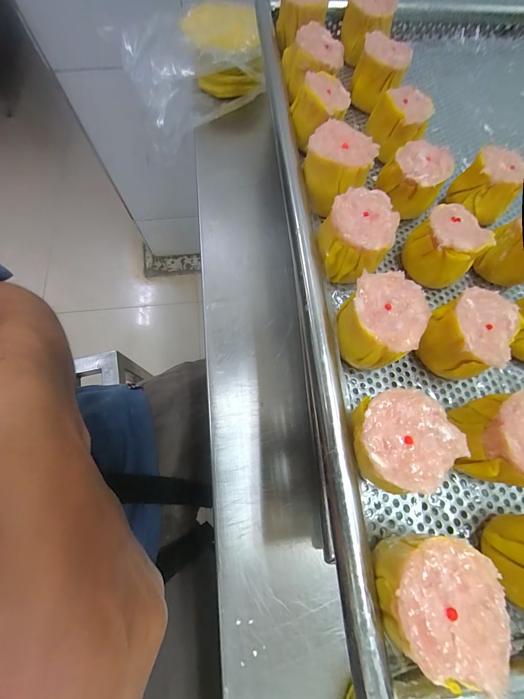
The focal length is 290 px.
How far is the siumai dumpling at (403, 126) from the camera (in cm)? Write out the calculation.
Opposite edges: (371, 137), (429, 96)
Real span ≈ 4.6 cm
Span in the image = √((429 − 371)² + (137 − 96)²) = 71 px
Distance = focal length × real span ÷ span in the image = 290 × 4.6 ÷ 71 = 18.8 cm
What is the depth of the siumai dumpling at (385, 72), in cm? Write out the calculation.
Opposite edges: (392, 38), (366, 113)
Real span ≈ 5.7 cm
Span in the image = √((392 − 366)² + (113 − 38)²) = 79 px
Distance = focal length × real span ÷ span in the image = 290 × 5.7 ÷ 79 = 20.9 cm
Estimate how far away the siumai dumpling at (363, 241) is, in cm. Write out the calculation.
Opposite edges: (353, 188), (353, 283)
Real span ≈ 4.8 cm
Span in the image = 283 − 188 = 95 px
Distance = focal length × real span ÷ span in the image = 290 × 4.8 ÷ 95 = 14.7 cm
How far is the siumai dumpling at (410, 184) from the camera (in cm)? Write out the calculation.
Opposite edges: (446, 148), (393, 210)
Real span ≈ 4.8 cm
Span in the image = √((446 − 393)² + (210 − 148)²) = 82 px
Distance = focal length × real span ÷ span in the image = 290 × 4.8 ÷ 82 = 17.0 cm
